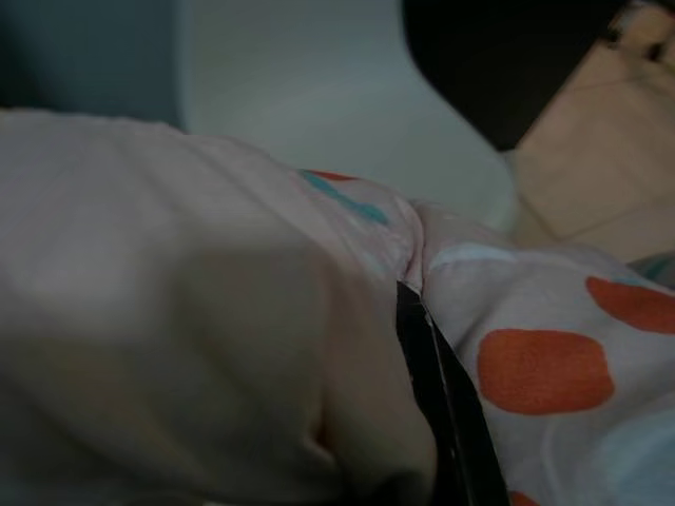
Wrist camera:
Input: How much distance separates the camera from the spot at pixel <223, 191>?
A: 6.1 in B: 2.9 in C: 12.6 in
Output: B
Input: How much distance separates the camera from the spot at pixel <347, 254>?
A: 3.2 in B: 0.4 in C: 0.8 in D: 1.6 in
Output: A
Input: How much distance separates the camera from the spot at pixel <553, 480>?
A: 0.6 in B: 2.7 in C: 1.3 in
Output: B
Input: How much distance separates the camera from the spot at pixel <132, 160>?
A: 5.9 in B: 1.4 in C: 2.9 in D: 11.9 in
Output: C
Input: How much distance separates the camera from the spot at pixel <354, 341>?
A: 3.6 in B: 2.6 in
Output: B
